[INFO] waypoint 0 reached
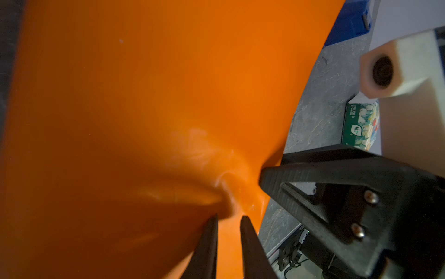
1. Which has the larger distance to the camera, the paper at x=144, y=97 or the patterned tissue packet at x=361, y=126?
The patterned tissue packet sits farther back.
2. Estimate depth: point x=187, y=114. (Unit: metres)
The camera is 0.067 m from point x=187, y=114.
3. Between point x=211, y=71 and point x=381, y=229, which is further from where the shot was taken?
It's point x=381, y=229.
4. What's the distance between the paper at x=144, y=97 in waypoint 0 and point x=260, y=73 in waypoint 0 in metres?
Roughly 0.058 m.
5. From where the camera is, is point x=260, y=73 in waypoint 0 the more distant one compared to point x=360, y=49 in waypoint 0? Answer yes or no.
no
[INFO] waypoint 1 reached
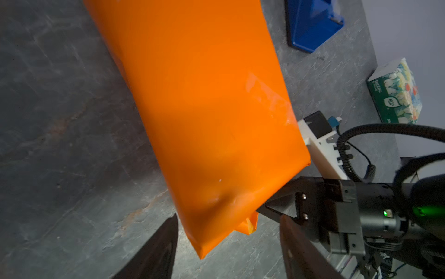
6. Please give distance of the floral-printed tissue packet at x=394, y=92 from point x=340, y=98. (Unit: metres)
Close to 0.158 m.
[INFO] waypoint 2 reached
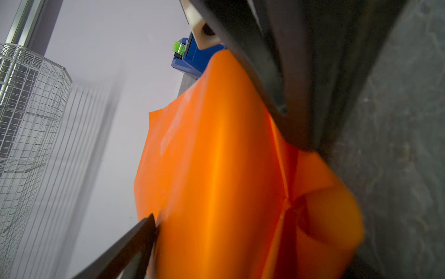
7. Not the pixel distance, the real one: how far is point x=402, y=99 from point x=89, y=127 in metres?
About 0.637 m, straight-line.
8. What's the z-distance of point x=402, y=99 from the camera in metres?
Roughly 0.079 m from the viewpoint.
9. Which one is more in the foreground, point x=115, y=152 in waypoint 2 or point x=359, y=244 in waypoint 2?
Looks like point x=359, y=244 in waypoint 2.
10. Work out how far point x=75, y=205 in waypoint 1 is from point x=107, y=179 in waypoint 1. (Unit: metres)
Looks like 0.030 m.
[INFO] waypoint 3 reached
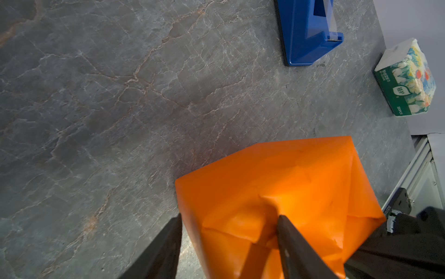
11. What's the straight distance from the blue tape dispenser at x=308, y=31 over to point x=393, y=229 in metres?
It's about 0.456 m.
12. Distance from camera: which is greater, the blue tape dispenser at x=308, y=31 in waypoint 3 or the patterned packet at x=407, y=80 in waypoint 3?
My answer is the patterned packet.
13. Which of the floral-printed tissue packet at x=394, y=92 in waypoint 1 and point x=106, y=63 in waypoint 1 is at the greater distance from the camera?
The floral-printed tissue packet at x=394, y=92 in waypoint 1, it's more distant.
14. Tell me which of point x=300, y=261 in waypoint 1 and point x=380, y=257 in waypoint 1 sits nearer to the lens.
The nearer one is point x=300, y=261 in waypoint 1.
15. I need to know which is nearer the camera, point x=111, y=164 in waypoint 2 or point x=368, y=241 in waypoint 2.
That's point x=368, y=241 in waypoint 2.
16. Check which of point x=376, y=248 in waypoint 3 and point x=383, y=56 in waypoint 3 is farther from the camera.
Point x=383, y=56 in waypoint 3, by depth.
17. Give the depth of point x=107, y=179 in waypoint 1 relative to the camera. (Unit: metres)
0.151 m from the camera.
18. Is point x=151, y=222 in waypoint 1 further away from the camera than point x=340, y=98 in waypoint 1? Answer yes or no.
no
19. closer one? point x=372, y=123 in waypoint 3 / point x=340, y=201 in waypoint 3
It's point x=340, y=201 in waypoint 3.
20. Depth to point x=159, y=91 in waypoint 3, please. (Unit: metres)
Roughly 0.192 m from the viewpoint.
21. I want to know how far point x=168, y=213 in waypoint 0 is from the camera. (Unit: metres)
Point x=168, y=213 in waypoint 0 sits about 0.081 m away.
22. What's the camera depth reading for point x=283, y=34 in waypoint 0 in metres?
Roughly 0.087 m from the viewpoint.
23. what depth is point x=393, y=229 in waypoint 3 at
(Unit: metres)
It's about 0.362 m away.
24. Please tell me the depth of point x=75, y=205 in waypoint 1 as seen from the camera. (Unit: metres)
Depth: 0.139 m.
